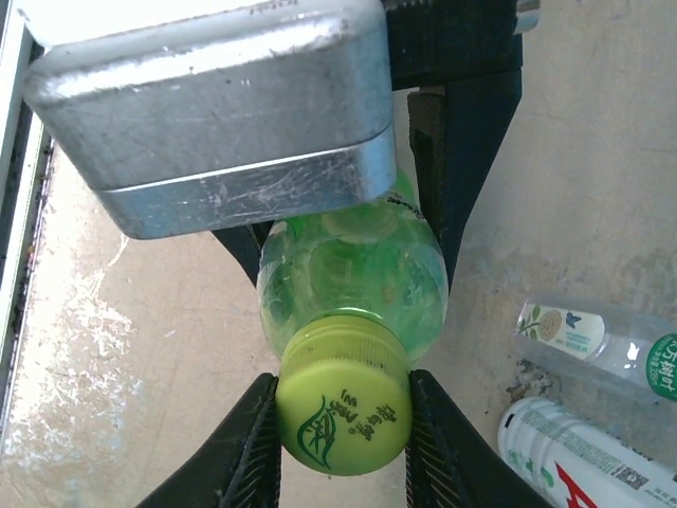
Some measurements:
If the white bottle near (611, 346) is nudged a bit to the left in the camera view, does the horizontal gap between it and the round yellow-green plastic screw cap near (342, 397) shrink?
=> Yes.
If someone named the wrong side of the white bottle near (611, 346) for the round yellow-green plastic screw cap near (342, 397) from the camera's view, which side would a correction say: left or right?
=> Left.
